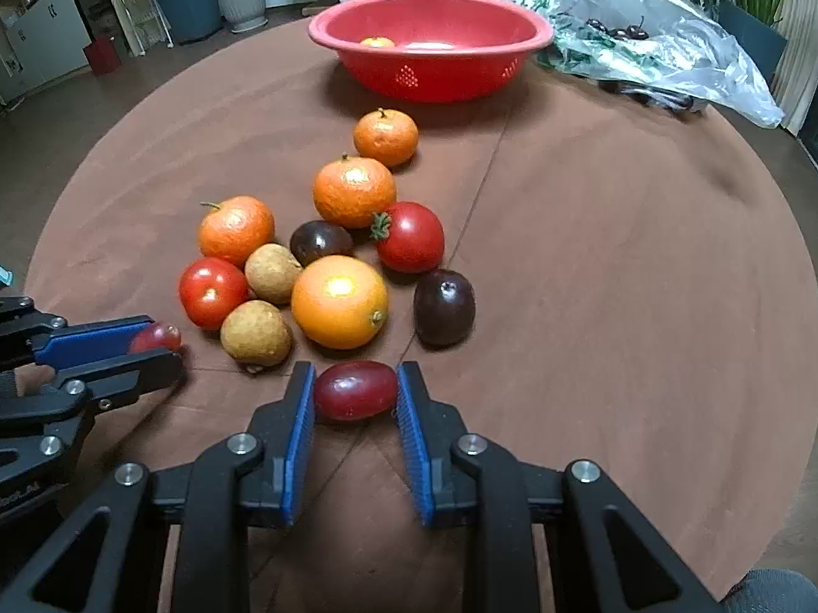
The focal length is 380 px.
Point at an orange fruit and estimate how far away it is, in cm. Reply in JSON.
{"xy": [340, 295], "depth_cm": 13.5}
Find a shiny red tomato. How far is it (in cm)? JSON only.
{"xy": [213, 286], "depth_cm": 15.0}
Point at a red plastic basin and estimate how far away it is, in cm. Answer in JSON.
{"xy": [478, 38], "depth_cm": 29.4}
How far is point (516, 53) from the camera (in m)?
0.191
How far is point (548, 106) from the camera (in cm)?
24.5
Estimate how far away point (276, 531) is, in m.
0.112
